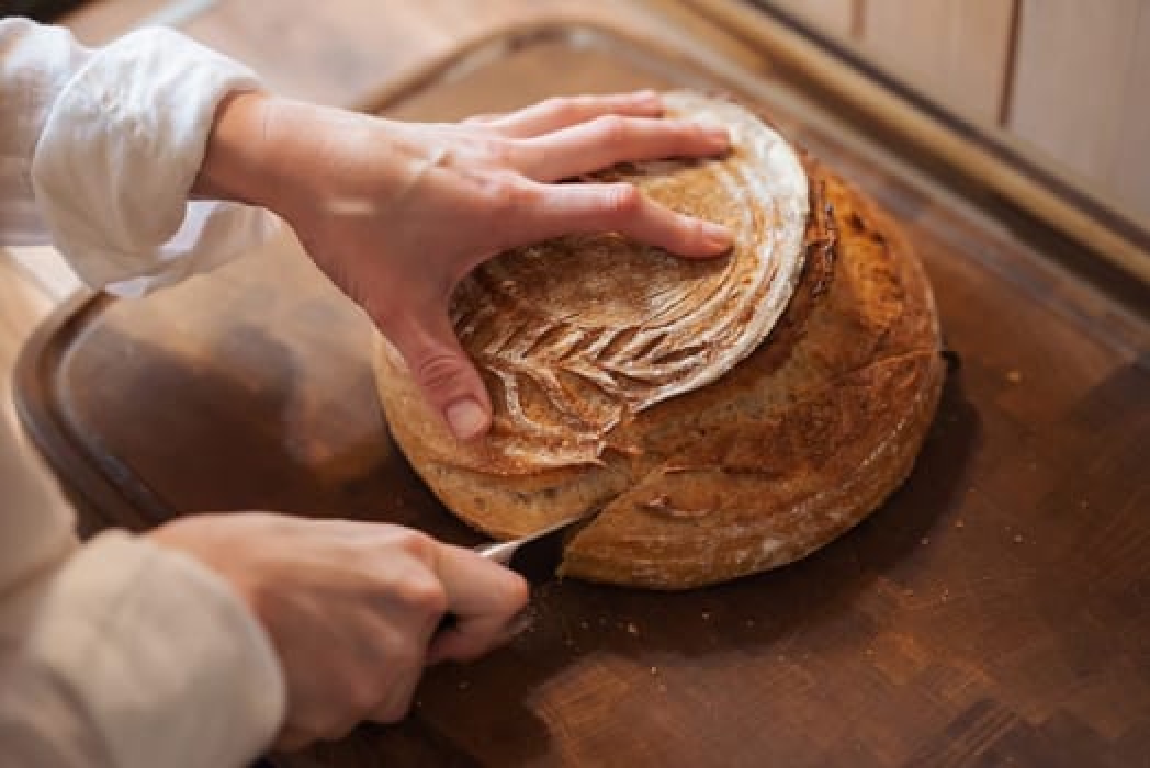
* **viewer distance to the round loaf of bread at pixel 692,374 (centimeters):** 84
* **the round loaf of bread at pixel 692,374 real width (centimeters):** 20
